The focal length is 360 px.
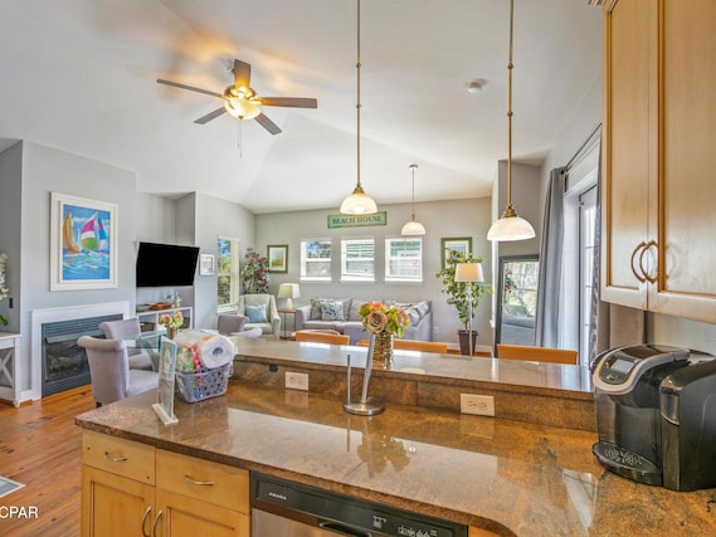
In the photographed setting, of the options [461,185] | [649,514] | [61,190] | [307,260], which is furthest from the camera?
[307,260]

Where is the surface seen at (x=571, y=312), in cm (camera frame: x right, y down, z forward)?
(199, 41, 344)

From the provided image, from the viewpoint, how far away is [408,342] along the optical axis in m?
2.67

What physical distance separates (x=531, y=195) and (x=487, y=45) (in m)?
2.99

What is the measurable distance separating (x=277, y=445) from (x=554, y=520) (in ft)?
2.67

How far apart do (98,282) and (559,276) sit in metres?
5.32

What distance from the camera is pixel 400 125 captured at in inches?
159

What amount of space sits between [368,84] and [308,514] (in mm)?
3068

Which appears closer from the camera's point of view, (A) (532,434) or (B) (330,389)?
(A) (532,434)

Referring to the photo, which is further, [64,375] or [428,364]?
[64,375]

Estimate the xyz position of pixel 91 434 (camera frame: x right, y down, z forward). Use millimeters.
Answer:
(-1052, 654, 1411)

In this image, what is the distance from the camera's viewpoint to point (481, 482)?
103 centimetres

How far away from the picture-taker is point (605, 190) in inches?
52.6

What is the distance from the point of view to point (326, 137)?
5389 millimetres

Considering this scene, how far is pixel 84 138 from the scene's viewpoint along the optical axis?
4134 mm

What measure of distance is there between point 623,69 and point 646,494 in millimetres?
1245

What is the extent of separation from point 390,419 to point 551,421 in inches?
24.0

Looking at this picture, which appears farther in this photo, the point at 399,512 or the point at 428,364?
the point at 428,364

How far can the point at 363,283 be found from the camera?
24.3 ft

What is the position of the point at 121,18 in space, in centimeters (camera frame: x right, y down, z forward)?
(-197, -208, 299)

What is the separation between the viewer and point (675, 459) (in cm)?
99

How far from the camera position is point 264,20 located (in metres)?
2.60

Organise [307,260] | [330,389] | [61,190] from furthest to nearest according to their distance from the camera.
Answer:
[307,260]
[61,190]
[330,389]
